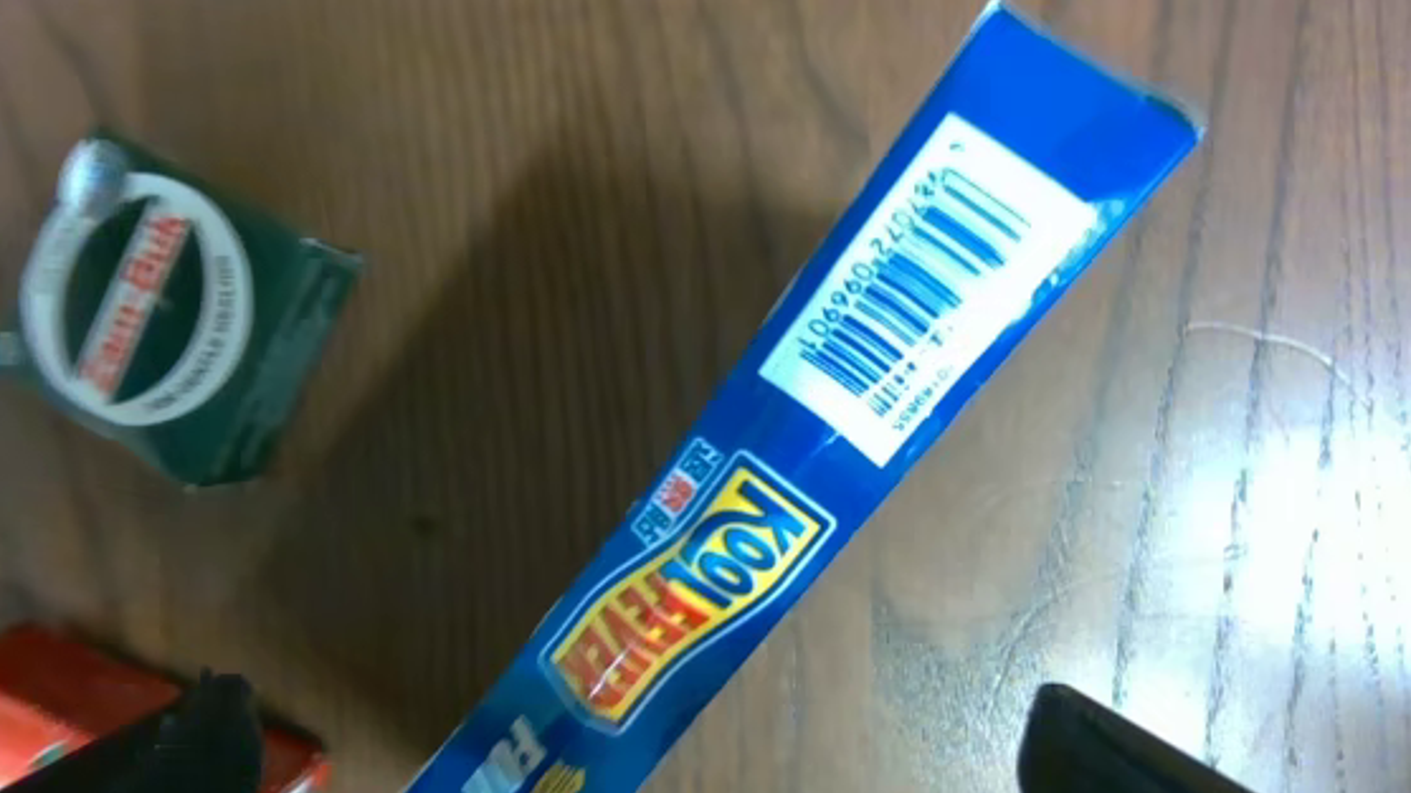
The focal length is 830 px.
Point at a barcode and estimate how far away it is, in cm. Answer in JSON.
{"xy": [976, 226], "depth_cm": 8.5}
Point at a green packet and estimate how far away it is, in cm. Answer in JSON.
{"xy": [165, 333], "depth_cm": 18.1}
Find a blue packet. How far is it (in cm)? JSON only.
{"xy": [1037, 148], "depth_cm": 8.4}
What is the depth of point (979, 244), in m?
0.085
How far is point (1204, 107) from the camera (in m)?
0.174
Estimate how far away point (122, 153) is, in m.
0.184
